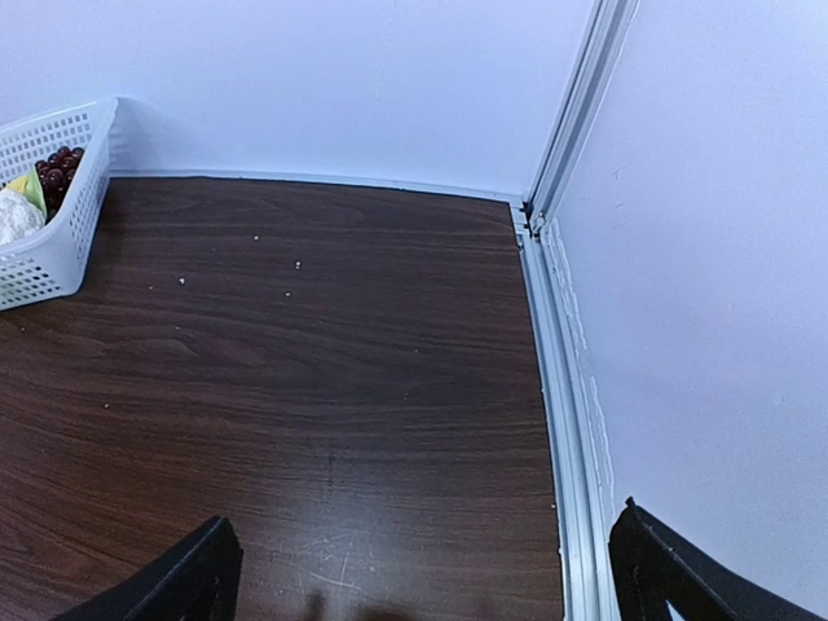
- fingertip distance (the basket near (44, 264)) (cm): 38.6
